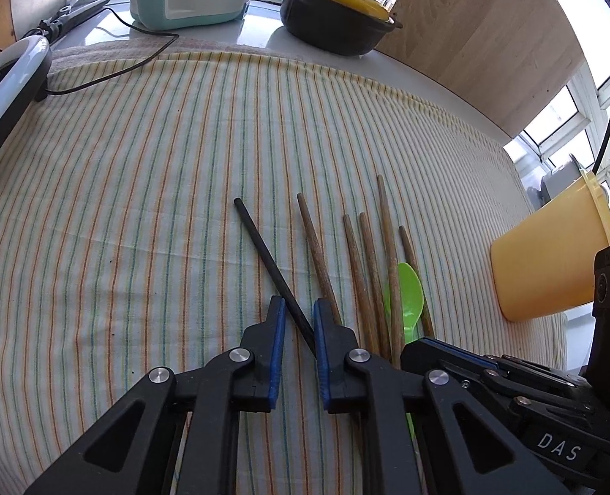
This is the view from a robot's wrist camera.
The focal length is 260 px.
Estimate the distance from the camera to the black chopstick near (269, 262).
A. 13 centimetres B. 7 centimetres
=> A
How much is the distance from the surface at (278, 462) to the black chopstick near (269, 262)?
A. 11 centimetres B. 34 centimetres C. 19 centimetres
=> A
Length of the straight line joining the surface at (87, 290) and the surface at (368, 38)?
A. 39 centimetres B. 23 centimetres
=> A
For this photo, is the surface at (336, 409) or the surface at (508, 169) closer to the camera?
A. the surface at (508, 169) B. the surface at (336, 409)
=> B
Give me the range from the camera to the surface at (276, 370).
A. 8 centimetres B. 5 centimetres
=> A
